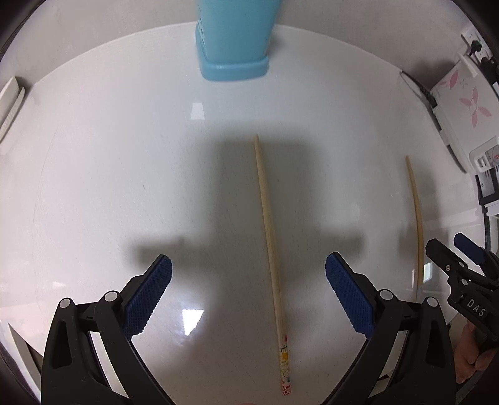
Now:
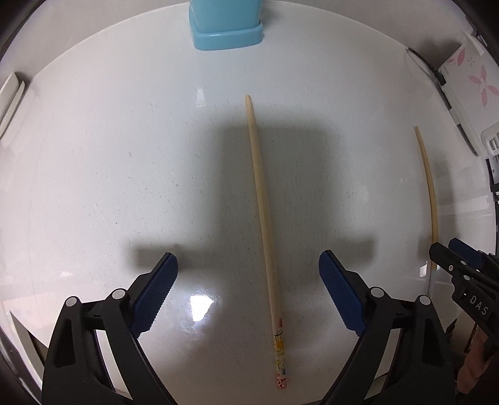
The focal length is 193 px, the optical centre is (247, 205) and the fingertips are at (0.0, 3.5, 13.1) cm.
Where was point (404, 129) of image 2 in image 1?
[393, 149]
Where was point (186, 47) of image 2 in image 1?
[193, 74]
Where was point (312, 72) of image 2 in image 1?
[311, 104]
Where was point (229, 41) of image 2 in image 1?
[237, 73]
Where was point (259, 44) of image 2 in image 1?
[264, 76]
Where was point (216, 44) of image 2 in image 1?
[225, 76]
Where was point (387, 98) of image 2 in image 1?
[378, 122]
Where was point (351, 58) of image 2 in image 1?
[347, 85]
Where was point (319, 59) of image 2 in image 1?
[318, 90]
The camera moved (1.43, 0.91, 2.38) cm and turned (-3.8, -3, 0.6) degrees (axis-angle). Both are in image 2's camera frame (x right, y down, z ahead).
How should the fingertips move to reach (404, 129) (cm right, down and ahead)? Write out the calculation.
In image 1: (393, 149)
Lens distortion: too large to triangulate
Depth ≈ 14.7 cm
Right of the camera ≈ 17.5 cm
Down from the camera ≈ -8.5 cm
From the fingertips = (right, down, depth) - fingertips = (17.5, -8.5, 14.7) - (0.0, 3.5, 13.1) = (17.5, -12.0, 1.6) cm
Between the fingers? no
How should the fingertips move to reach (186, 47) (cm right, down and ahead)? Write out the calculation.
In image 1: (193, 74)
Lens distortion: too large to triangulate
Depth ≈ 14.6 cm
Right of the camera ≈ -6.5 cm
Down from the camera ≈ -17.0 cm
From the fingertips = (right, down, depth) - fingertips = (-6.5, -17.0, 14.6) - (0.0, 3.5, 13.1) = (-6.5, -20.5, 1.5) cm
Between the fingers? no
